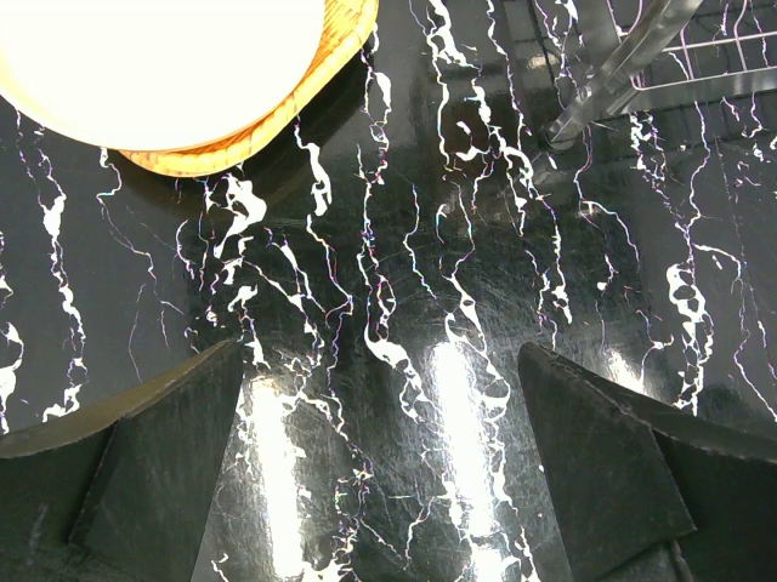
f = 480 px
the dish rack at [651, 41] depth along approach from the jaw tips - 16.0 cm
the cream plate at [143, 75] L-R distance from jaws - left by 14.9 cm
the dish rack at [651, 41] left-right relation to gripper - right
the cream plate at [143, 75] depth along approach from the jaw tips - 20.2 cm
